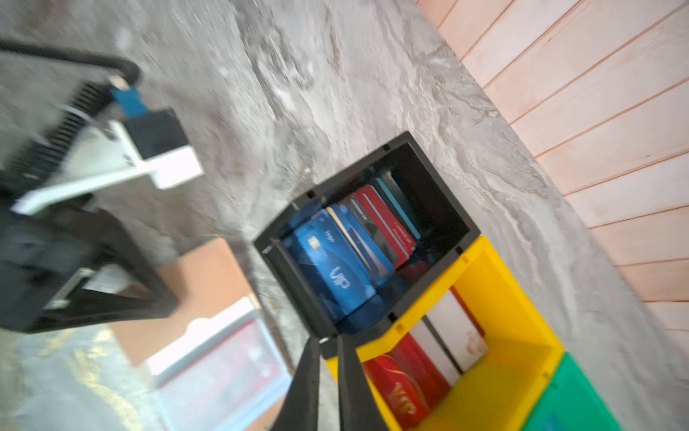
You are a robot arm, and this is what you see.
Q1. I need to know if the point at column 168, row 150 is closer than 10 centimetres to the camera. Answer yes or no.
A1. no

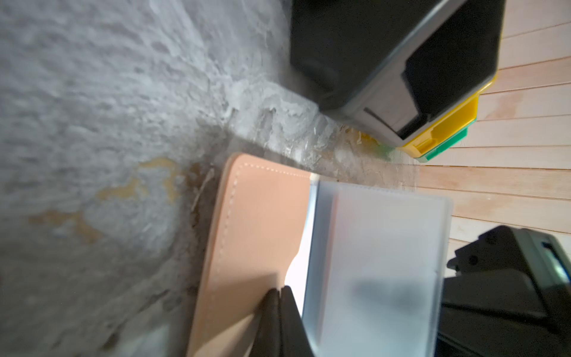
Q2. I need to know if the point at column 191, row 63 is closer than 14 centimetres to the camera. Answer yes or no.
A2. yes

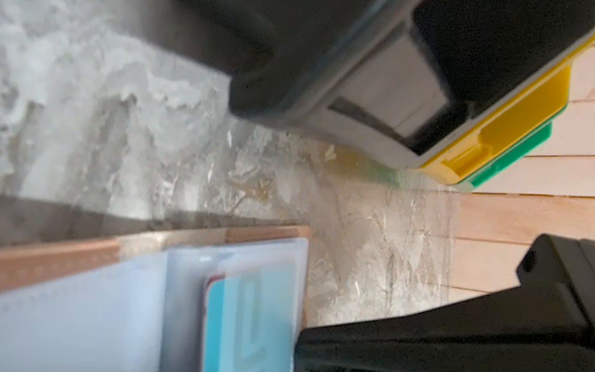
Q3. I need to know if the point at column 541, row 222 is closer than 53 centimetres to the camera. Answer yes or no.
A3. no

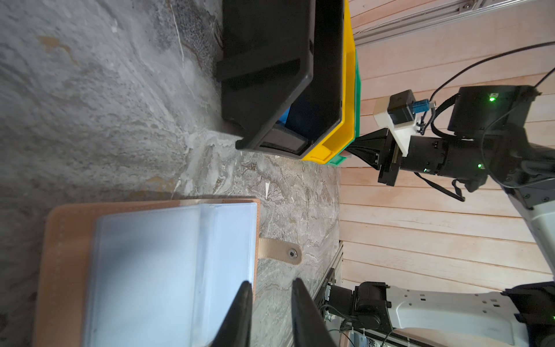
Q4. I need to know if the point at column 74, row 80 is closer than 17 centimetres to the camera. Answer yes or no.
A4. yes

